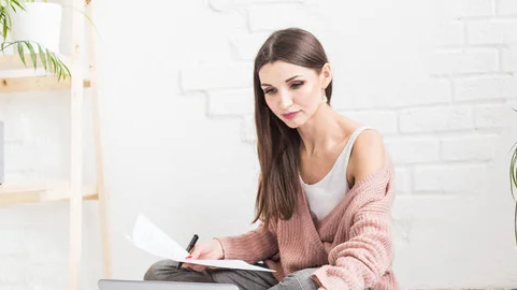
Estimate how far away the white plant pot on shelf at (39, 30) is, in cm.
213.3
